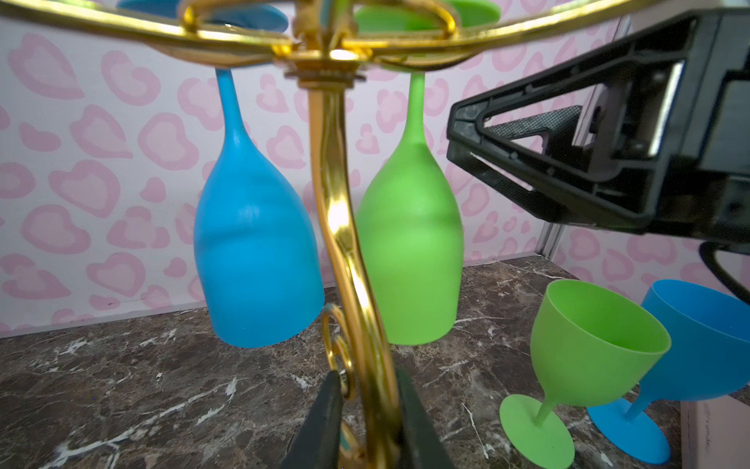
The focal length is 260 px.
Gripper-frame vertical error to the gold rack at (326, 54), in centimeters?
9.5 up

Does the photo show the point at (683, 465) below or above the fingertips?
below

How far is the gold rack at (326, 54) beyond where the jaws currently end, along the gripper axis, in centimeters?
1.2

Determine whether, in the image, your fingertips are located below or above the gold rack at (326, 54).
below

